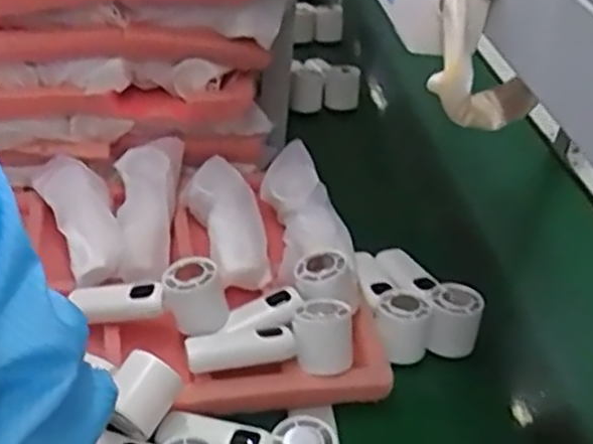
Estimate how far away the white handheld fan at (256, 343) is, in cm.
64.9
